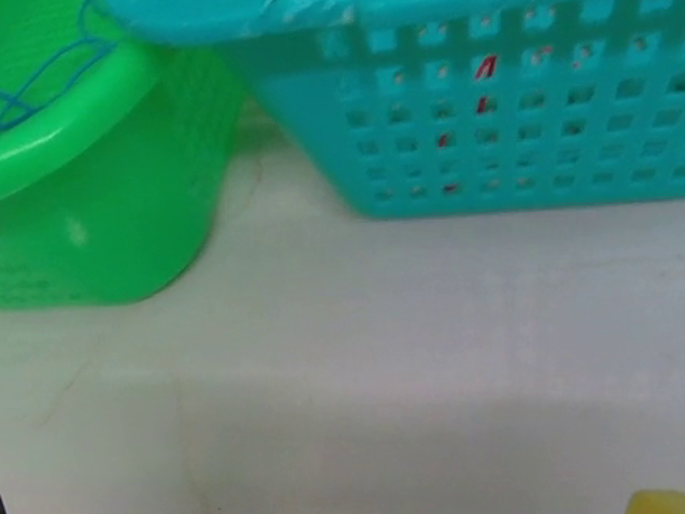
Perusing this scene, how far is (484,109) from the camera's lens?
15.5 cm

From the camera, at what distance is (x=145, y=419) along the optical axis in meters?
0.19

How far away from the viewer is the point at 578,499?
15.0 cm

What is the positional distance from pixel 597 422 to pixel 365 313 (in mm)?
74

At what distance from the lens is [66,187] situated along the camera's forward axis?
0.15m

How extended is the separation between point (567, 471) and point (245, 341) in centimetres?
10.4

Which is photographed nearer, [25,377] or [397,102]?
[397,102]

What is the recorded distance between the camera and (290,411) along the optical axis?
18.2cm

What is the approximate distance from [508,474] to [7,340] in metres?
0.19

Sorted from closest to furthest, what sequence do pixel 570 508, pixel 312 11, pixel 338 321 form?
1. pixel 312 11
2. pixel 570 508
3. pixel 338 321

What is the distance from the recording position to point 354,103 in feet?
0.50

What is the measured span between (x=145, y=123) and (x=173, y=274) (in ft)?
0.23

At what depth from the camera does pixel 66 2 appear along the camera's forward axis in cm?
38.9

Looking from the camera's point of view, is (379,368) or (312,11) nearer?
(312,11)

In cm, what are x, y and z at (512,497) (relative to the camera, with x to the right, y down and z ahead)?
(4.3, 6.1, 15.4)

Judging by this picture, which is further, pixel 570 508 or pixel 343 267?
pixel 343 267

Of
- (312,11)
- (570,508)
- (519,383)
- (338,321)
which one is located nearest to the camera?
(312,11)

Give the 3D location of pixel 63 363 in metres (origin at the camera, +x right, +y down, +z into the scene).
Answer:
(-0.102, 0.039, 0.214)

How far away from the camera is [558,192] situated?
0.621ft

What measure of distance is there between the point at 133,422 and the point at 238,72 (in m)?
0.12

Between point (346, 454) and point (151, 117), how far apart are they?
0.11m

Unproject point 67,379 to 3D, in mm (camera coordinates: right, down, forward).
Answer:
(-98, 43, 209)

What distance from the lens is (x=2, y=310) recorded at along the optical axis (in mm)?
237
